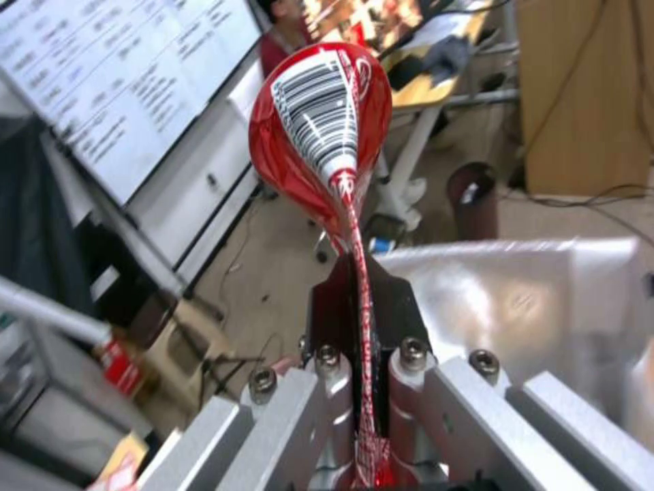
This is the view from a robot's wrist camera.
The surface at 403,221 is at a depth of 1.80 metres.
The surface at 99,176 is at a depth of 1.95 metres.
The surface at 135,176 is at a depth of 2.08 metres.
